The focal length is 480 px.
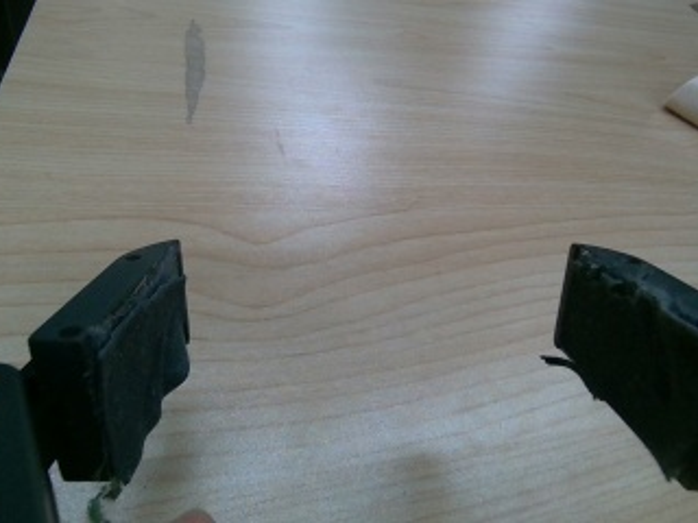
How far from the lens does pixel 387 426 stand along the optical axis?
120 mm

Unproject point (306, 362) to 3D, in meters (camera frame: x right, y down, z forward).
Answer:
(-0.012, 0.027, 0.126)

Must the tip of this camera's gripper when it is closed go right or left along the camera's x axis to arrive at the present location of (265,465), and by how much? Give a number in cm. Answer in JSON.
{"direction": "left", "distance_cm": 2.3}

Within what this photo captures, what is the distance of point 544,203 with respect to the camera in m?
0.198

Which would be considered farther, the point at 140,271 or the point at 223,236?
the point at 223,236

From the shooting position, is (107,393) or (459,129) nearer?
(107,393)

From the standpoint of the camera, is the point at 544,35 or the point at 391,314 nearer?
the point at 391,314

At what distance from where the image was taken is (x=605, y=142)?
0.801 feet

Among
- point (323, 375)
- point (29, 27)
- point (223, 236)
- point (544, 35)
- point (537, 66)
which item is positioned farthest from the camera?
point (544, 35)

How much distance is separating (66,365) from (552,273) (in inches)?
6.15

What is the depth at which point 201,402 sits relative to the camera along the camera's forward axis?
4.45 inches

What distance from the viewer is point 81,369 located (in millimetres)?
60

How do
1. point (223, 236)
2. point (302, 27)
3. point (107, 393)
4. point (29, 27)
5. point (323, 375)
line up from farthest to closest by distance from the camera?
point (302, 27), point (29, 27), point (223, 236), point (323, 375), point (107, 393)

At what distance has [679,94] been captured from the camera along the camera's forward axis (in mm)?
278

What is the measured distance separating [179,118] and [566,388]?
0.541ft

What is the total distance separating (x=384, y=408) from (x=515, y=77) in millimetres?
224

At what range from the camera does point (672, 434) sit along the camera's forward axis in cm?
7.3

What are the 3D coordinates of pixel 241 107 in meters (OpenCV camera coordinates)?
(-0.046, -0.065, 0.197)

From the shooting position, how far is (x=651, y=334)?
0.076m

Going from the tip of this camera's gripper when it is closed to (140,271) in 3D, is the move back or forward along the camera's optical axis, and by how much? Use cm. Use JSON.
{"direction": "back", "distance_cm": 3.5}

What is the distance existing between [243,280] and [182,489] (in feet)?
0.194

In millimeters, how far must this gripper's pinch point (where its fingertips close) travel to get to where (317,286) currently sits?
33

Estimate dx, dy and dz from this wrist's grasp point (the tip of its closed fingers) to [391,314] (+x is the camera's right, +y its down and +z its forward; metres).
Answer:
(0.009, 0.009, 0.029)

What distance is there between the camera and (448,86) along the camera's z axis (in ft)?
0.816

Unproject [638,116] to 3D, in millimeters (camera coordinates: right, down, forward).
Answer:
(162, -82, 273)

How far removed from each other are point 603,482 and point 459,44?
0.248 metres

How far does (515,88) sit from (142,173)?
204mm
